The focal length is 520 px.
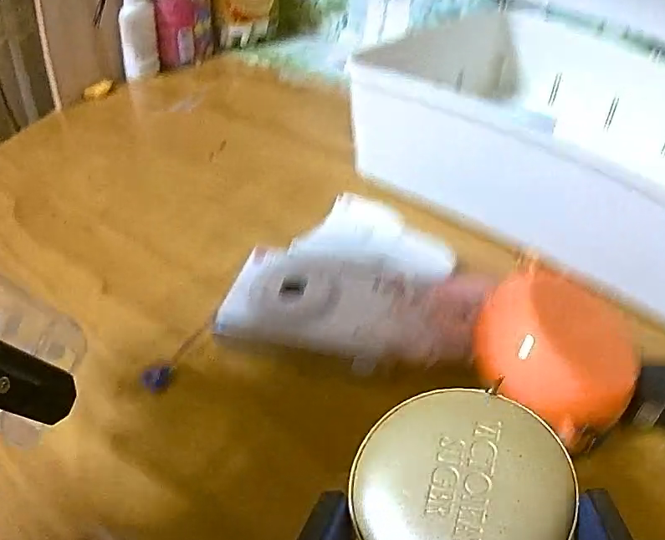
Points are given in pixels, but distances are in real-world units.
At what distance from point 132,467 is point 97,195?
0.241 metres

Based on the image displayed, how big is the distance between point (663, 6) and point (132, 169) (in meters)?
0.455

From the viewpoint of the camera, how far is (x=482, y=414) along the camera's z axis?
0.109m

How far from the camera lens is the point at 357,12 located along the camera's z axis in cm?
56.1

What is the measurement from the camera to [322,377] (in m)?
0.239

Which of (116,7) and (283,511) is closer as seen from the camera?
(283,511)

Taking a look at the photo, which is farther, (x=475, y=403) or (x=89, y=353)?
(x=89, y=353)

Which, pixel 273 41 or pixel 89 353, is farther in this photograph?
pixel 273 41

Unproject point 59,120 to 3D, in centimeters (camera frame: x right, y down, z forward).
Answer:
(-31.4, -17.7, 50.9)

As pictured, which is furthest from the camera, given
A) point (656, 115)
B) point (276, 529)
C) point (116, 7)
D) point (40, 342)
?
point (116, 7)

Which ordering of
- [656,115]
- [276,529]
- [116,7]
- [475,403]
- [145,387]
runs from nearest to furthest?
[475,403]
[276,529]
[145,387]
[656,115]
[116,7]

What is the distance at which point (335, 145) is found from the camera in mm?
399

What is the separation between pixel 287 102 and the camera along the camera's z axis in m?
0.465

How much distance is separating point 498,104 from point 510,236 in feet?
0.699

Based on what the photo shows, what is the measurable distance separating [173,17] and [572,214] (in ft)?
1.633

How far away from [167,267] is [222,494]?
152 millimetres

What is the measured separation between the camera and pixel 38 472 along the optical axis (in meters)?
0.211

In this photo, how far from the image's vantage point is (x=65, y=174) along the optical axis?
16.22 inches

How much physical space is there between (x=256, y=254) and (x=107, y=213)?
0.155 meters

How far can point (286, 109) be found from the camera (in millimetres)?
455

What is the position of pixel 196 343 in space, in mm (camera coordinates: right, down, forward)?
(-72, 35, 261)

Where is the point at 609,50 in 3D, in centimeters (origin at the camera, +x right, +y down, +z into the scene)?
(22.7, -20.8, 38.5)

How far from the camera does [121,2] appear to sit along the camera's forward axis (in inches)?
19.89
